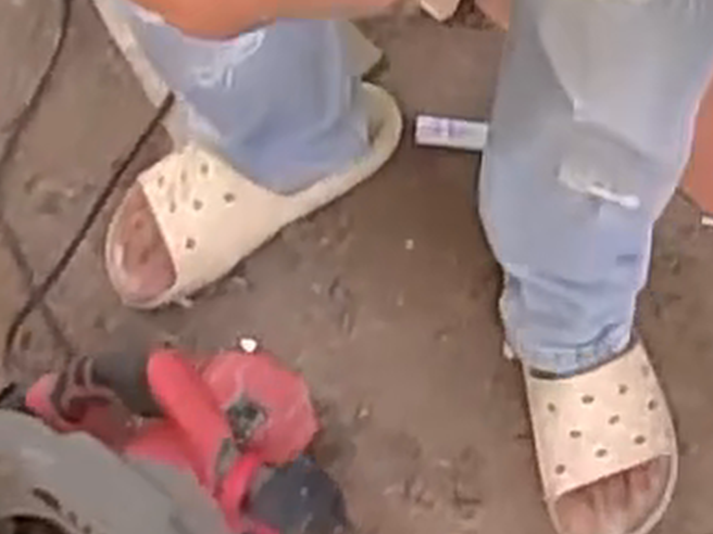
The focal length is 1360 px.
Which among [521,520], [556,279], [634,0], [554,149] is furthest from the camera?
[521,520]

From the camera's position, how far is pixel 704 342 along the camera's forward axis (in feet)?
3.560

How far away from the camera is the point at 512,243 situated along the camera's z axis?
90.4 centimetres

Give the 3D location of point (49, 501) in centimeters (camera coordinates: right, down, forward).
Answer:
(-19.5, 14.9, 90.3)

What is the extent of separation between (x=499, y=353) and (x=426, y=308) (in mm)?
70

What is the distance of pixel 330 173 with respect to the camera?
1070mm

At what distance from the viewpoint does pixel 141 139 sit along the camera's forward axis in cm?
118.8

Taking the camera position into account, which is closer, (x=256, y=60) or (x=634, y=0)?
(x=634, y=0)

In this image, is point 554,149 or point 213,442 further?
point 213,442

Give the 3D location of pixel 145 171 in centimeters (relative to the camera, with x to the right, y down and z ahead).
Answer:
(-17.3, -7.9, 114.2)

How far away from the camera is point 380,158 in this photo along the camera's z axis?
3.664 feet

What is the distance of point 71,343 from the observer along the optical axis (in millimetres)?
1112

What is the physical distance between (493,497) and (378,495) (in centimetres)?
9.0

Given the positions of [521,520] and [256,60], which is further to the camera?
[521,520]

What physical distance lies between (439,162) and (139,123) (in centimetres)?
26.2

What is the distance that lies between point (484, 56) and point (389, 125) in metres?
0.102

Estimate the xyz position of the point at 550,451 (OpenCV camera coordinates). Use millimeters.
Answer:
(145, 137, 1011)

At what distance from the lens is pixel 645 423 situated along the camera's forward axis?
1.003m

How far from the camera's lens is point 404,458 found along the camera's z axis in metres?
1.087

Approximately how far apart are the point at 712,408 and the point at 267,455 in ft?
1.167

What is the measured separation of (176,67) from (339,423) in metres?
0.361

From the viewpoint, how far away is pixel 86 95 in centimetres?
120.1

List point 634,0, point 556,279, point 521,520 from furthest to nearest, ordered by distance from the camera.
point 521,520, point 556,279, point 634,0
